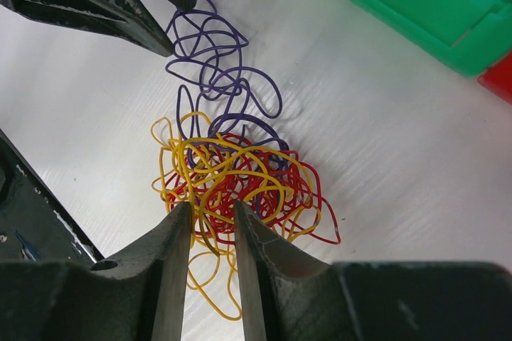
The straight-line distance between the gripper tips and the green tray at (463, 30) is 13.0 cm.
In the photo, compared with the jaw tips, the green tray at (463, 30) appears higher.
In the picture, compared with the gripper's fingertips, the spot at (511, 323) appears lower.
